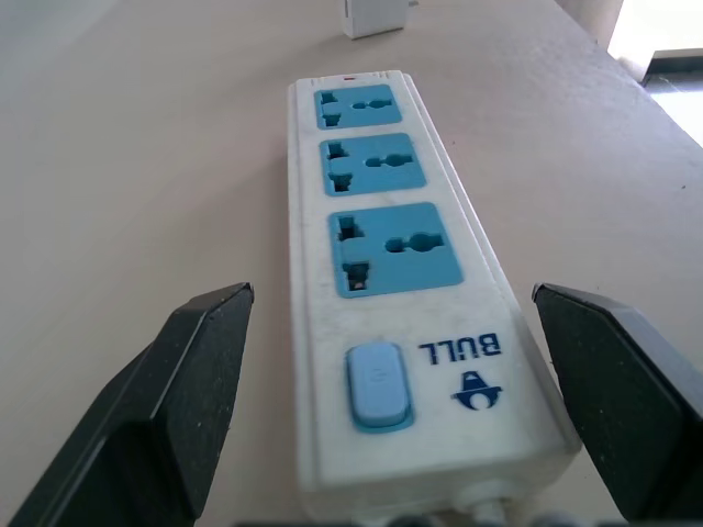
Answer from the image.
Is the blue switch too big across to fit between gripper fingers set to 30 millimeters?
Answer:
No.
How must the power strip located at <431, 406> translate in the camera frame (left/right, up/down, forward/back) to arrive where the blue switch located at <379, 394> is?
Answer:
10 millimeters left, 3 millimeters up, 1 millimeter back.
